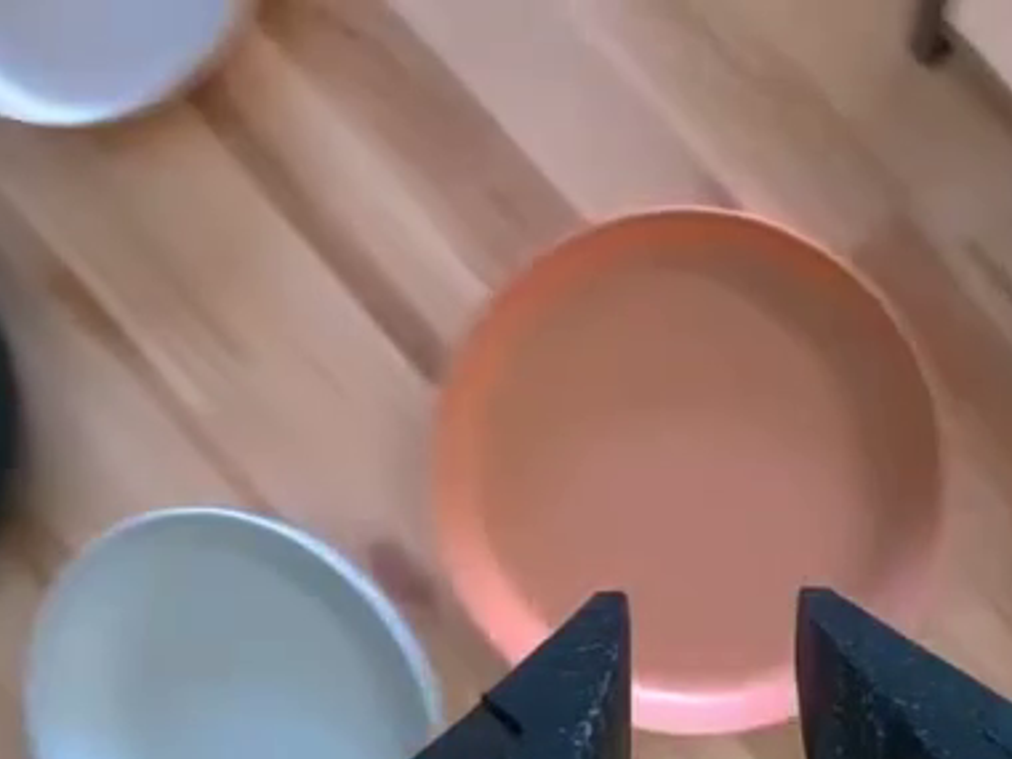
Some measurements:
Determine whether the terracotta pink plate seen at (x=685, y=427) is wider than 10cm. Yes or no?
yes
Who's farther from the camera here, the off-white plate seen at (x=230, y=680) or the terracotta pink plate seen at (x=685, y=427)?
off-white plate
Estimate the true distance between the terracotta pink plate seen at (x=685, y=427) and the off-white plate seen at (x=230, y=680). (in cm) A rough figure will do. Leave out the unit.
23
